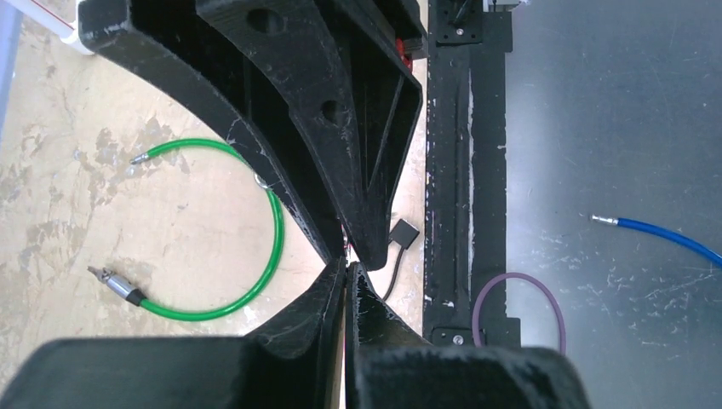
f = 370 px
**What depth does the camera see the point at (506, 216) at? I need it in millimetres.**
506 millimetres.

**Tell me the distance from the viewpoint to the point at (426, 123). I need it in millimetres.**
541 millimetres.

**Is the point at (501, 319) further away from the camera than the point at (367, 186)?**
Yes.

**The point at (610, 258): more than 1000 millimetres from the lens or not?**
No.

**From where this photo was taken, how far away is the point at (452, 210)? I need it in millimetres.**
517 millimetres.

